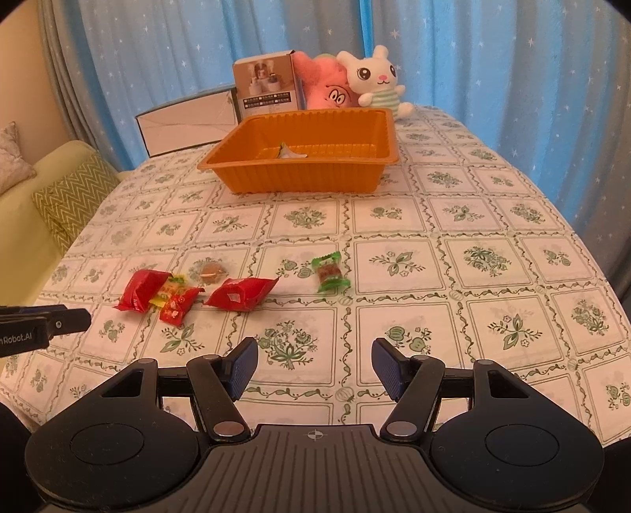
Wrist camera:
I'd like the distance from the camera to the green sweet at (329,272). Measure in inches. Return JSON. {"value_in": 10.8}
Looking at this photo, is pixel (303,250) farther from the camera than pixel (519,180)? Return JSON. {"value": false}
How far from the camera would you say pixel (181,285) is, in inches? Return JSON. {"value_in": 11.6}
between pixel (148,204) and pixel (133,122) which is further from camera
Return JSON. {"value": "pixel (133,122)"}
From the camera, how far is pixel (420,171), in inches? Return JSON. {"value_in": 16.5}
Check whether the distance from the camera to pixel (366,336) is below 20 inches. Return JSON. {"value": true}
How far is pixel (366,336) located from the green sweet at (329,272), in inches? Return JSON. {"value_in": 2.8}
